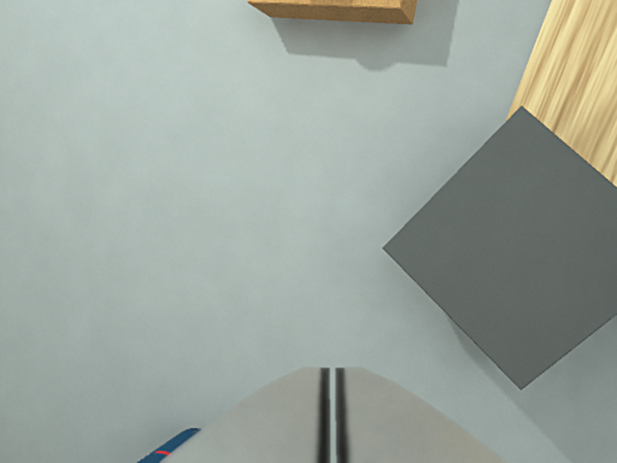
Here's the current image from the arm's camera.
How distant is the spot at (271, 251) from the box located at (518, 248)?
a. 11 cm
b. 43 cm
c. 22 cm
c. 22 cm
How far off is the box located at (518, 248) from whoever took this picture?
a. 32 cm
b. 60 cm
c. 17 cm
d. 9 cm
a. 32 cm
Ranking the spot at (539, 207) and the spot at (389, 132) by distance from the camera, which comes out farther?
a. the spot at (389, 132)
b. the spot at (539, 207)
a. the spot at (389, 132)
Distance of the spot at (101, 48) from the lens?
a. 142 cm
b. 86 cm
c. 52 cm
c. 52 cm
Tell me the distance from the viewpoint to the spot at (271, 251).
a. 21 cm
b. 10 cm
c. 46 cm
c. 46 cm
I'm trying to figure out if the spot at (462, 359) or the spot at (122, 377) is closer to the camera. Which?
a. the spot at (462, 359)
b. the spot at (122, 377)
a. the spot at (462, 359)
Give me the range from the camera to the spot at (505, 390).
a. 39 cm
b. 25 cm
a. 39 cm
